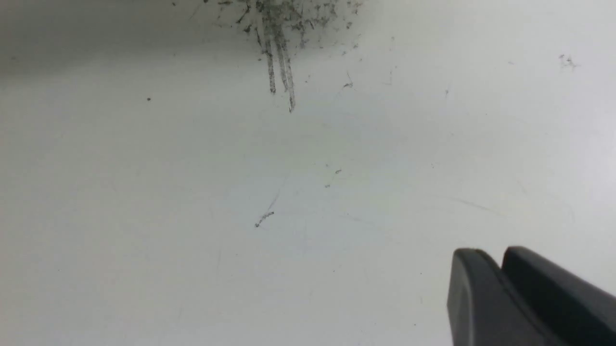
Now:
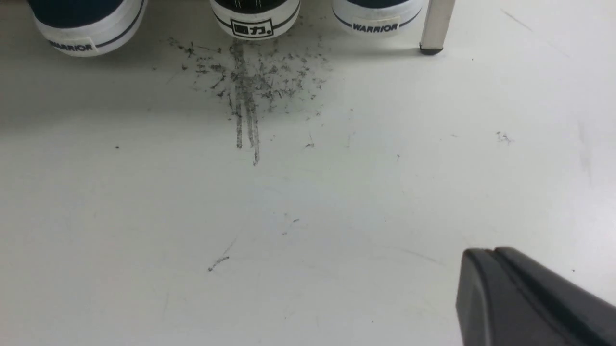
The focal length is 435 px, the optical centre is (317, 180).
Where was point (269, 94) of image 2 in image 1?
[300, 25]
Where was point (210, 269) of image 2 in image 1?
[255, 225]
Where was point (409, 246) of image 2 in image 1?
[458, 194]
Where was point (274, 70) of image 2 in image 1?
out of view
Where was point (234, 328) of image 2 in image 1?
[285, 283]
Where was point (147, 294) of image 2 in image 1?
[200, 251]
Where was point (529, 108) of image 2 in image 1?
[599, 23]
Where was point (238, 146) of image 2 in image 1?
[272, 91]
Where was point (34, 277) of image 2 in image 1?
[91, 238]
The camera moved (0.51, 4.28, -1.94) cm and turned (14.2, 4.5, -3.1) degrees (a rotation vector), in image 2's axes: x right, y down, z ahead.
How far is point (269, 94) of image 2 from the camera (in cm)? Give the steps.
In image 1: (300, 25)
Lens distortion: small
Without the rotation = (300, 25) rotated by (-14.2, -4.5, 3.1) degrees = (272, 137)
Shift in y = 137 − 94 = 43 px
Pixels from centre = 137 − 180 = -43 px
Depth = (focal length × move down − pixels from centre × move ahead) / shift = (435 × 4.28 − (-43) × (-1.94)) / 43 = (1861.8 − 83.42) / 43 = 1778.38 / 43 = 41.4 cm
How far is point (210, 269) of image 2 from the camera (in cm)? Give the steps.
In image 1: (255, 225)
Lens distortion: small
Without the rotation = (255, 225) rotated by (-14.2, -4.5, 3.1) degrees = (209, 336)
Shift in y = 336 − 269 = 67 px
Pixels from centre = 336 − 180 = 156 px
Depth = (focal length × move down − pixels from centre × move ahead) / shift = (435 × 4.28 − 156 × (-1.94)) / 67 = (1861.8 − (-302.64)) / 67 = 2164.44 / 67 = 32.3 cm
